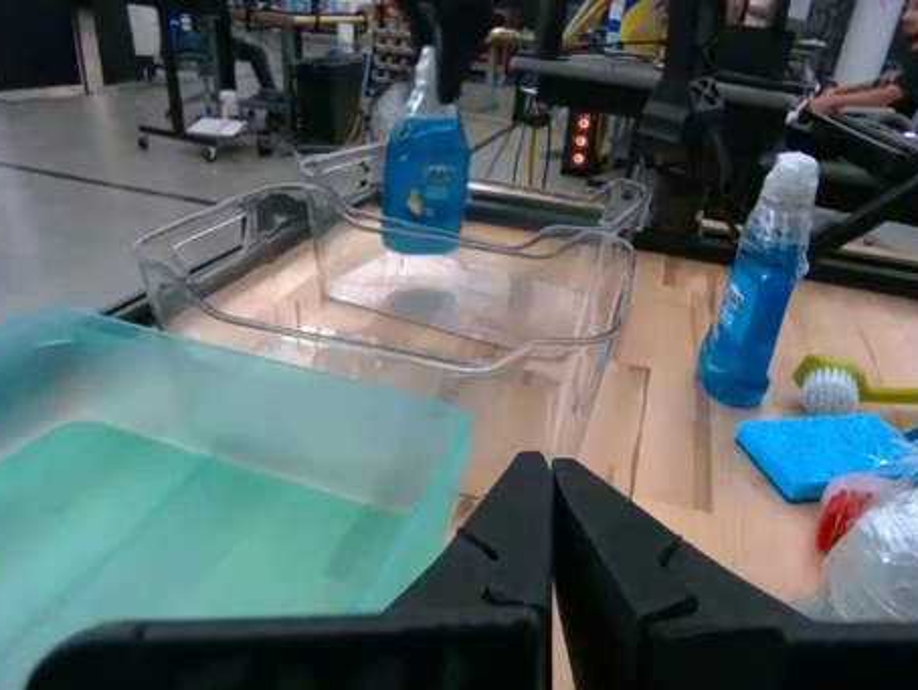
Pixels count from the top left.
d(the sponge @ <803, 448>, the bottle @ <737, 355>) (centimeters): 8
gripper opening for the bottle @ <737, 355> (centimeters): 4
the bottle @ <737, 355> longest dimension (centimeters): 17
